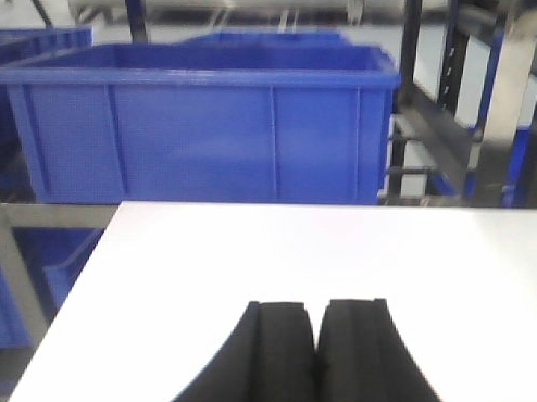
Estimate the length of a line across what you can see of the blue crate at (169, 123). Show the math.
Physical size ≈ 43.9 cm
Endpoints: (15, 123), (387, 123)
Size in pixels = 387 − 15 = 372 px
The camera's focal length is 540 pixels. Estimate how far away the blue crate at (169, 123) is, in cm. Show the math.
Distance from the camera = focal length × physical size ÷ size in pixels = 540 × 43.9 ÷ 372 = 63.7 cm
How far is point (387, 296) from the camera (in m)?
0.47
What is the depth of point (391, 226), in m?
0.56
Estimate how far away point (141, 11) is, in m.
1.25
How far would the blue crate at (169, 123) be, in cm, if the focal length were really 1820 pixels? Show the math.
Distance from the camera = focal length × physical size ÷ size in pixels = 1820 × 43.9 ÷ 372 = 214.8 cm
